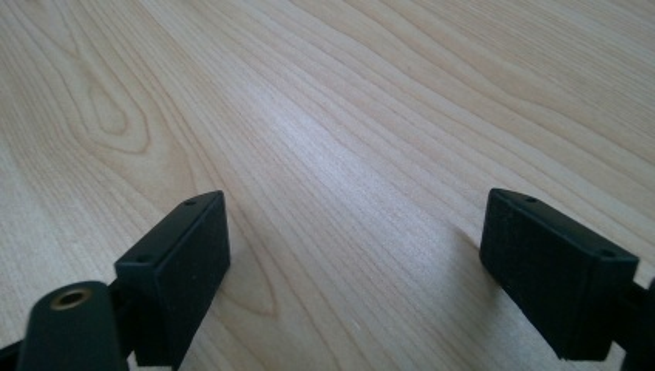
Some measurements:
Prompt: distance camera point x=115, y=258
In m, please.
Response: 0.104 m, roughly.

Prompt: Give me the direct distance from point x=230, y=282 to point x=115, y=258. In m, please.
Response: Close to 0.038 m.

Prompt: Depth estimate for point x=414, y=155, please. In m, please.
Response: Close to 0.124 m.

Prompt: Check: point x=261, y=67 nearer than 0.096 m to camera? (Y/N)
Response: N.

